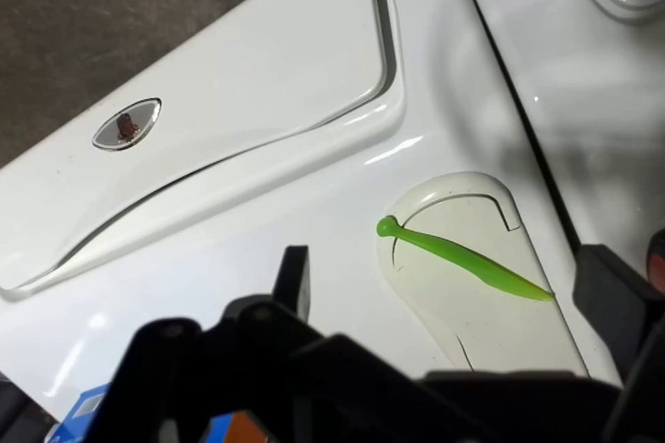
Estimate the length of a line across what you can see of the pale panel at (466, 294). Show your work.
Physical size ~ 12.7 cm
Opposite edges: (416, 316), (540, 263)
Apparent size = sqrt((540 - 416)**2 + (316 - 263)**2) = 135 px
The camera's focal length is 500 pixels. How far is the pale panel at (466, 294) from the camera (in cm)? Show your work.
Distance = focal length * physical size / apparent size = 500 * 12.7 / 135 = 47.0 cm
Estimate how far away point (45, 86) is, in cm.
144.7
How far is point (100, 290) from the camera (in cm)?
56.2
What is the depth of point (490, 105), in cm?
39.1
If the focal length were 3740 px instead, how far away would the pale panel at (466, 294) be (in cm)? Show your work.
Distance = focal length * physical size / apparent size = 3740 * 12.7 / 135 = 351.8 cm
